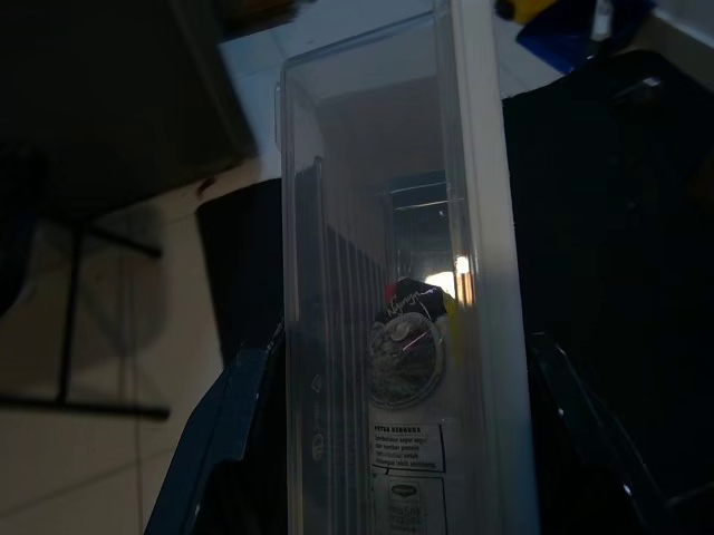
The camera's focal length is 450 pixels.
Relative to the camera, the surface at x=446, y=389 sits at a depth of 3.8 inches.
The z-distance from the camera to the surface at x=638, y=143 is 36.0 inches.
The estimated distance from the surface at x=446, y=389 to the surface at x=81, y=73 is 36.6 inches.
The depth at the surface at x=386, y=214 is 5.6 inches.
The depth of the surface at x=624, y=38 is 45.0 inches.
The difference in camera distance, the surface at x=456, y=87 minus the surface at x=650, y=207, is -29.7 inches.
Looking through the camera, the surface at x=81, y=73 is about 30.7 inches away.
